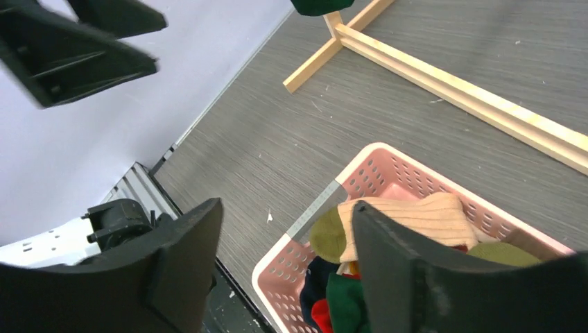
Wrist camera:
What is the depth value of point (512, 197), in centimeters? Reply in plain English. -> Point (512, 197) sits 31.6 cm from the camera.
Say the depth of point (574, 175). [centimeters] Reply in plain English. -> The depth of point (574, 175) is 29.9 cm.
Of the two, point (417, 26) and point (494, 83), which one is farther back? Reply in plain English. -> Depth comparison of point (417, 26) and point (494, 83): the farther is point (417, 26).
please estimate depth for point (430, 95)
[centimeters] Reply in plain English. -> Relative to the camera, point (430, 95) sits at a depth of 42.0 cm.
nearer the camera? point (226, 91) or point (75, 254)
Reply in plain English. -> Between point (226, 91) and point (75, 254), the one that comes first in depth is point (75, 254).
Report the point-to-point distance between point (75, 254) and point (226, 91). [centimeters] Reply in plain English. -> Going straight from point (75, 254) to point (226, 91) covers 43.2 cm.
